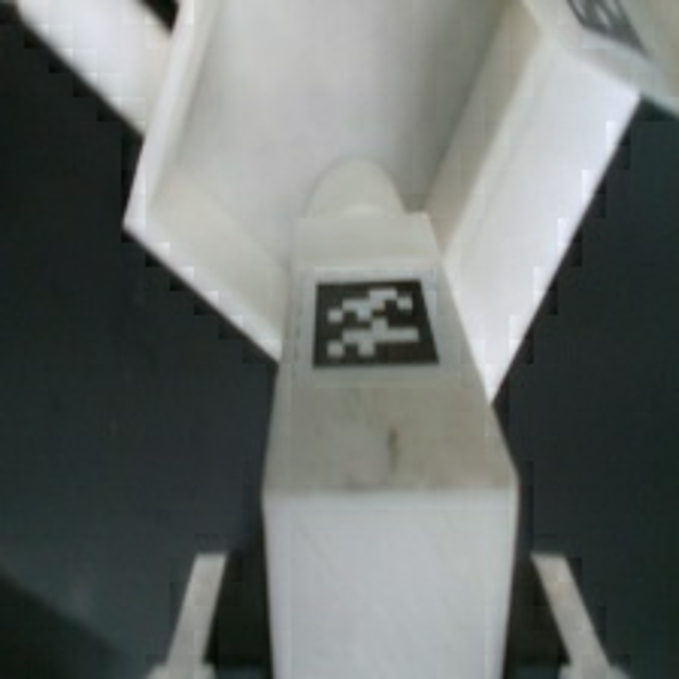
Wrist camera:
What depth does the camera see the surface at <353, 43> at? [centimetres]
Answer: It's 12.6 centimeters away.
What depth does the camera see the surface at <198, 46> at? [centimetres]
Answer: It's 11.4 centimeters away.
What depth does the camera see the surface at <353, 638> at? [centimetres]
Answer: It's 6.5 centimeters away.
